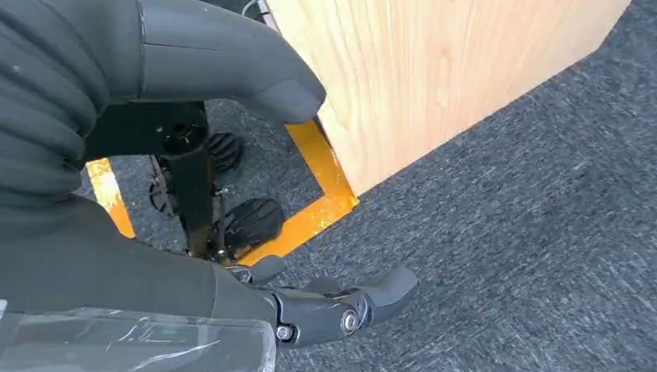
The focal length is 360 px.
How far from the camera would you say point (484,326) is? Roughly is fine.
The depth is 67 cm.
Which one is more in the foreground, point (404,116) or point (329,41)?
Point (329,41), I think.
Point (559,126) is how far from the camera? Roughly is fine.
Around 78 cm.
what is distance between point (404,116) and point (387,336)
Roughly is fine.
Estimated: 43 cm.
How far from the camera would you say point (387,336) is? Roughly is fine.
Roughly 70 cm from the viewpoint.
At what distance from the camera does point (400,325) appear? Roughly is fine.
70 cm from the camera.
